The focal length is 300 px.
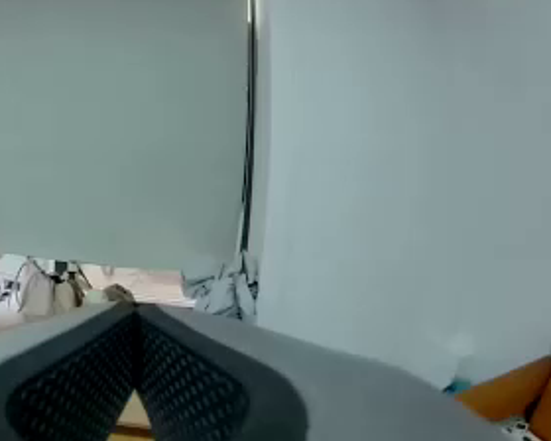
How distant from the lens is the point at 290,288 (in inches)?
52.84

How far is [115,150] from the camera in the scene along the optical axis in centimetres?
123.5

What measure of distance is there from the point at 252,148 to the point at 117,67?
2.612ft

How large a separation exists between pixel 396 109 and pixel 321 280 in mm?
840

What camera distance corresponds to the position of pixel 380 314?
1.526m

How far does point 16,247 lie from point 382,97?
6.326 feet

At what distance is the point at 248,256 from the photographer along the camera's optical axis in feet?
4.312

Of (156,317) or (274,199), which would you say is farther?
(274,199)

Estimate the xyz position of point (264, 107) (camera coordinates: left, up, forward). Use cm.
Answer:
(2.7, 49.5, 130.1)

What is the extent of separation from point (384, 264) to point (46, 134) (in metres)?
1.738

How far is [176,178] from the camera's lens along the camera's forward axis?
136.8 centimetres

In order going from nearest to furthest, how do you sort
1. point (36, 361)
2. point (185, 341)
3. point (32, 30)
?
point (36, 361)
point (185, 341)
point (32, 30)

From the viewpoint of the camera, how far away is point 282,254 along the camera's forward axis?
130.6cm

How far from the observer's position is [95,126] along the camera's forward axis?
3.869 feet

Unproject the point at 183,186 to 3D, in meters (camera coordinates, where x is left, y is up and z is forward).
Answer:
(0.428, 0.159, 1.388)

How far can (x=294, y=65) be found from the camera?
122.5cm

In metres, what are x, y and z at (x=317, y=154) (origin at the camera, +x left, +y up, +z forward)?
(-0.184, 0.269, 1.301)

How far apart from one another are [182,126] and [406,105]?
1.088 meters

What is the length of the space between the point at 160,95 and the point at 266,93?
0.512m

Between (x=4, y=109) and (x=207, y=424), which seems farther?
(x=4, y=109)

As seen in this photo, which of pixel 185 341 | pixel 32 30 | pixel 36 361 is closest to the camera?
pixel 36 361

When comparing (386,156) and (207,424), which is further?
(386,156)

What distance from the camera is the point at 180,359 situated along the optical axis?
87mm
